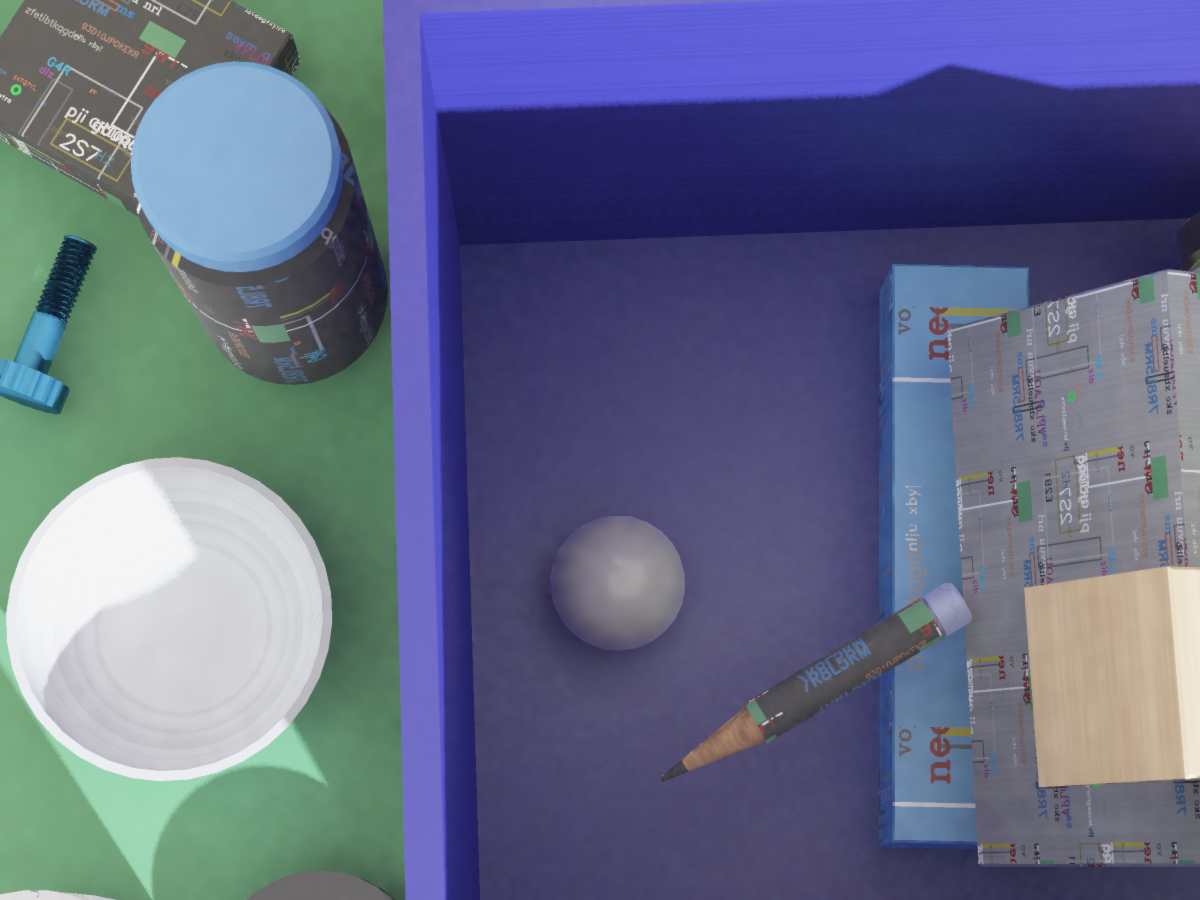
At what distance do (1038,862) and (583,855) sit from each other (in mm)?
156

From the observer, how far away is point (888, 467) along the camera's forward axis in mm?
816

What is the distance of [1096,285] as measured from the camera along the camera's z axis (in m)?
0.857

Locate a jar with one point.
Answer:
(261, 220)

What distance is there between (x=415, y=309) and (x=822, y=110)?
0.534 ft

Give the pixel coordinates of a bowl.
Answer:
[169,619]

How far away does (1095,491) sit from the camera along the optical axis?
0.723 m

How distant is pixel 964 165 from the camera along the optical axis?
0.792 metres

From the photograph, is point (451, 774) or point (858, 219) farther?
point (858, 219)

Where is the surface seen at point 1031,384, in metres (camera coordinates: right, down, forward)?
(0.126, -0.019, 0.747)

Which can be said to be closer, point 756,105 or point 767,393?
point 756,105

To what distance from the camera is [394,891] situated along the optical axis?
82.0cm

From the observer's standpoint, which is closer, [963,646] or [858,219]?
[963,646]

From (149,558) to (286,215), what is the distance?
0.579 feet

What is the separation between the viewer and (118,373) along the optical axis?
0.852 m

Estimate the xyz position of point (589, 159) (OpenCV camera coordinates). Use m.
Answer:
(-0.003, -0.087, 0.771)

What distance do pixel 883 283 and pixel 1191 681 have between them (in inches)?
9.76

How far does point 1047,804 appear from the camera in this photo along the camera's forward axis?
0.734m

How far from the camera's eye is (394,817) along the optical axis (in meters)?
0.825
